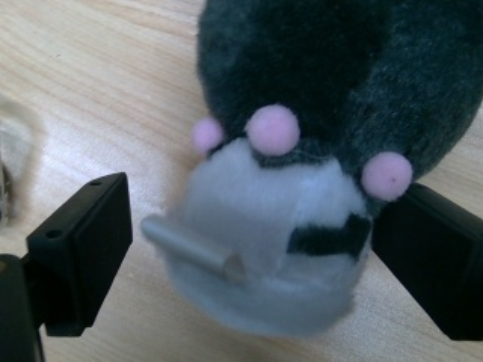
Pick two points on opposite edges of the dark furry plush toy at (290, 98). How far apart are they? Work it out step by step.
Real size ~ 5.7 cm
Opposite edges: (199, 34), (410, 182)
Apparent size = sqrt((410 - 199)**2 + (182 - 34)**2) = 258 px
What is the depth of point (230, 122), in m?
0.07
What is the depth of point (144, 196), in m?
0.12
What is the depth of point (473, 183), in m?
0.11
